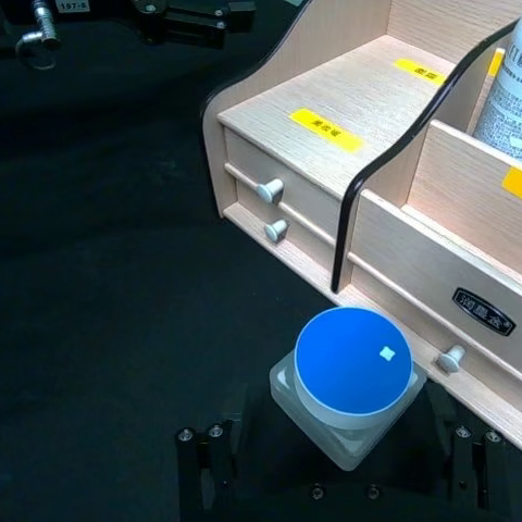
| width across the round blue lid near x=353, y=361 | 2.0 in |
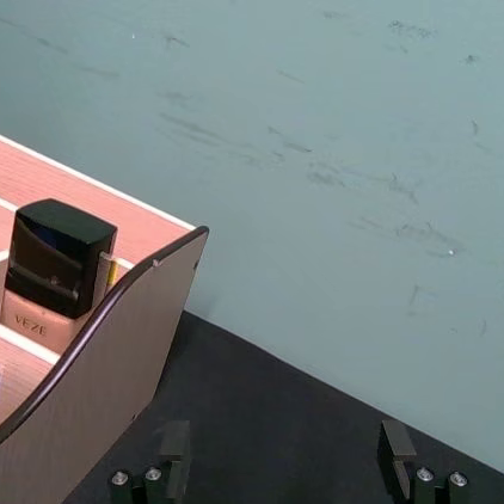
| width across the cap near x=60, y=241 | 1.5 in |
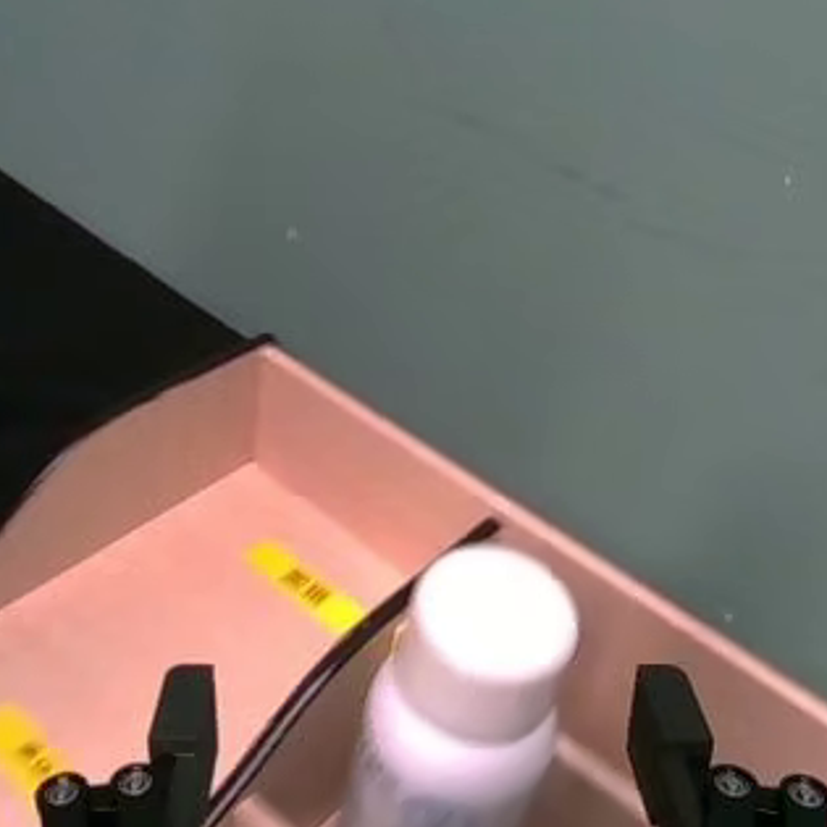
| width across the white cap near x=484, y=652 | 1.3 in |
